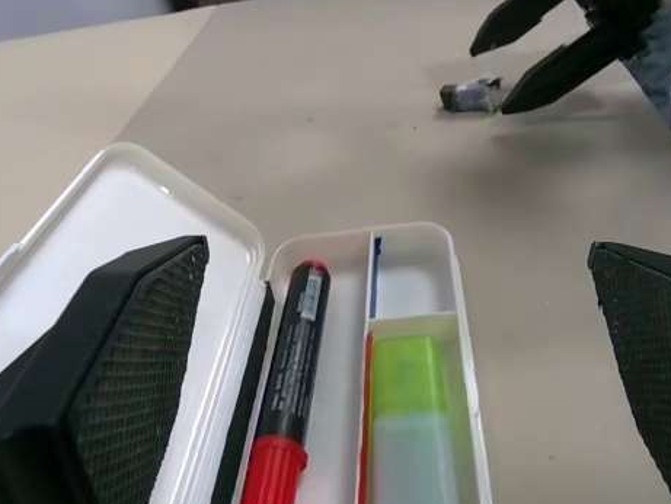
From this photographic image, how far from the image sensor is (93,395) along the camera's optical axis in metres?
0.06

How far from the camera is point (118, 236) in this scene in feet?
0.74

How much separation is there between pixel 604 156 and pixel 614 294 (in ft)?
0.83

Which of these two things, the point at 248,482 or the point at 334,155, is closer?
the point at 248,482

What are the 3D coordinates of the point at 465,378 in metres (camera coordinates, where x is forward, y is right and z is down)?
(0.213, 0.048, 0.047)

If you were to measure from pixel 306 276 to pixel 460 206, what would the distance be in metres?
0.10

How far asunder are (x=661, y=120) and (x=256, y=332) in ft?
0.88

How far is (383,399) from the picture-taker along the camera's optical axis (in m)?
0.21

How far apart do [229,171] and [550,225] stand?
0.22m

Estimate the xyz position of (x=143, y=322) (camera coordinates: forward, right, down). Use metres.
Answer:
(0.076, -0.025, 0.009)

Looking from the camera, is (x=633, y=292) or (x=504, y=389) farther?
(x=504, y=389)

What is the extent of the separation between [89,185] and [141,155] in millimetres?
28

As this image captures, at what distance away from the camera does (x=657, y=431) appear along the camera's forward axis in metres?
0.08

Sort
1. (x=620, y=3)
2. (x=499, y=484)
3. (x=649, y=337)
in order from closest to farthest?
(x=649, y=337) → (x=499, y=484) → (x=620, y=3)

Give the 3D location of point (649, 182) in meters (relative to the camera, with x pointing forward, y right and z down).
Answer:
(0.288, 0.163, -0.036)

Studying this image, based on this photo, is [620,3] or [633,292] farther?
[620,3]

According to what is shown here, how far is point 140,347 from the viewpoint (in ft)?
0.25

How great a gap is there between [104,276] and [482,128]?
1.062 feet

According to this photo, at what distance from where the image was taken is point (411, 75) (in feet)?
1.49

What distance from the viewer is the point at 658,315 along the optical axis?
8.0cm

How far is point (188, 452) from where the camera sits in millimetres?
203

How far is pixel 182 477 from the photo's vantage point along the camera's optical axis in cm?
19.7

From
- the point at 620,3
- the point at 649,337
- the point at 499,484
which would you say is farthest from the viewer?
the point at 620,3
